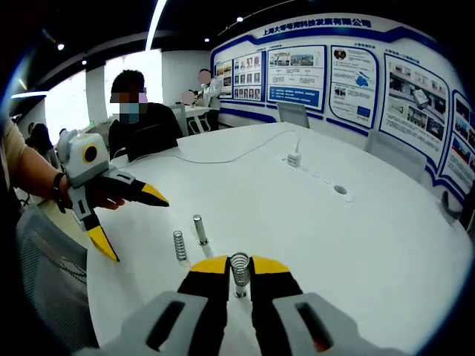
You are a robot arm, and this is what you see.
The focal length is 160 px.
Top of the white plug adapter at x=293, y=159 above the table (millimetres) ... 41
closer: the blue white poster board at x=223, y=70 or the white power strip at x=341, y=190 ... white power strip
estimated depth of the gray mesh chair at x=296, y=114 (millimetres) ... 1489
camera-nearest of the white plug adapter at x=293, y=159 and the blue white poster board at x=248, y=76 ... white plug adapter
